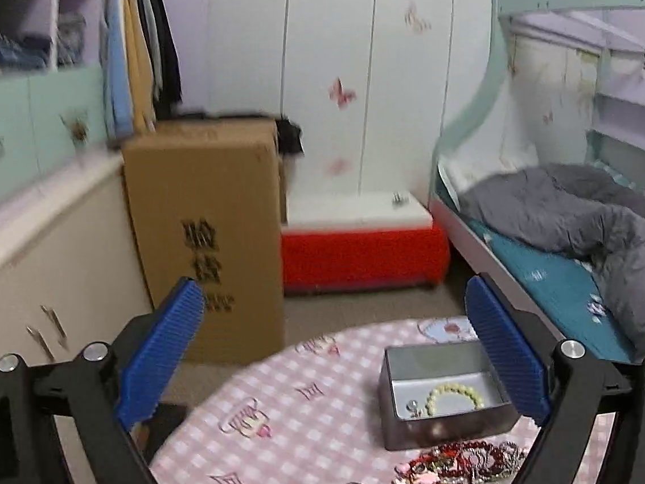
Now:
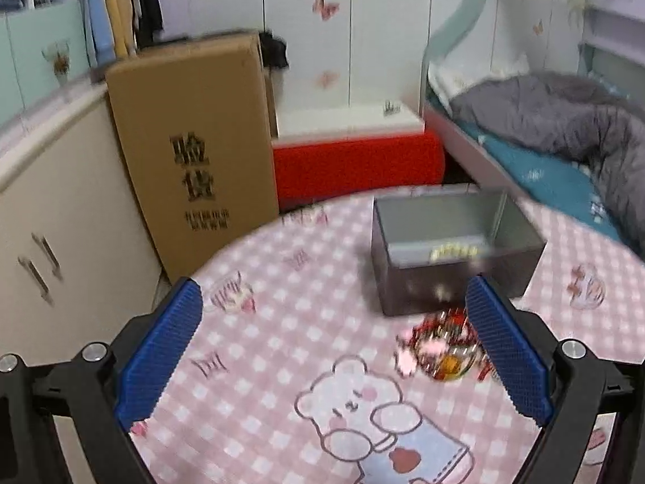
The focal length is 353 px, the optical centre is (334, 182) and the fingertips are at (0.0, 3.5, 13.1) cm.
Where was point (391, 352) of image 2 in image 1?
[389, 481]
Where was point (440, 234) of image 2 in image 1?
[441, 373]
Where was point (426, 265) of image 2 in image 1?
[426, 417]
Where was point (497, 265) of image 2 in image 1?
[488, 414]
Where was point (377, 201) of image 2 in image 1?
[388, 348]
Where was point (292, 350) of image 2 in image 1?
[303, 475]
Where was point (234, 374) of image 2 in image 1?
out of view
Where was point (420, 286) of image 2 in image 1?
[419, 425]
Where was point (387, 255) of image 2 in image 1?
[392, 398]
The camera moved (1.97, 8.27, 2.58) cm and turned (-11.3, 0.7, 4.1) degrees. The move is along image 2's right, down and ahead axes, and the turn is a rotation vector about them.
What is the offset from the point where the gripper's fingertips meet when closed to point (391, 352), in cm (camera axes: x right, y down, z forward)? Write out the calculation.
In image 1: (389, 481)
Lens distortion: too large to triangulate
Estimated depth ≈ 25.5 cm
Right of the camera ≈ 4.5 cm
Down from the camera ≈ 13.6 cm
From the fingertips = (right, down, depth) - fingertips = (4.5, 13.6, 25.5) - (0.0, 3.5, 13.1) = (4.5, 10.1, 12.4) cm
If I closed now, would that point be between the fingertips? no
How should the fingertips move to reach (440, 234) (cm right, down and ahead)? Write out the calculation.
In image 1: (441, 373)
Lens distortion: too large to triangulate
Estimated depth ≈ 35.7 cm
Right of the camera ≈ 11.1 cm
Down from the camera ≈ 5.5 cm
From the fingertips = (right, down, depth) - fingertips = (11.1, 5.5, 35.7) - (0.0, 3.5, 13.1) = (11.1, 2.0, 22.6) cm
If I closed now, would that point be between the fingertips? no
